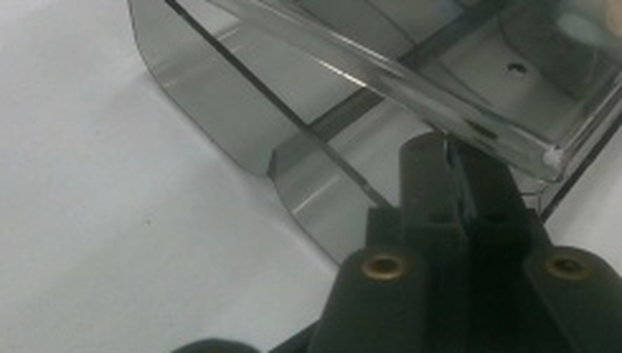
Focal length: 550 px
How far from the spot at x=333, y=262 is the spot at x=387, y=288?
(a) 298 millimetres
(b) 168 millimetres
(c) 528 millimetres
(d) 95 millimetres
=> d
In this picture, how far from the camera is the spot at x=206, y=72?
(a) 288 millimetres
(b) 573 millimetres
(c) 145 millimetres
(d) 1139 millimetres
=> c
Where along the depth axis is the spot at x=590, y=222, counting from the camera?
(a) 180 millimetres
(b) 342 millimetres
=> a
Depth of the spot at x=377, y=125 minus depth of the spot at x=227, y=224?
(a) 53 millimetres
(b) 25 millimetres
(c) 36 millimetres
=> b
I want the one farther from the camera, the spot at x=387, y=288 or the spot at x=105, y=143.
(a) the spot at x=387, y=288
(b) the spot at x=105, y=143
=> b
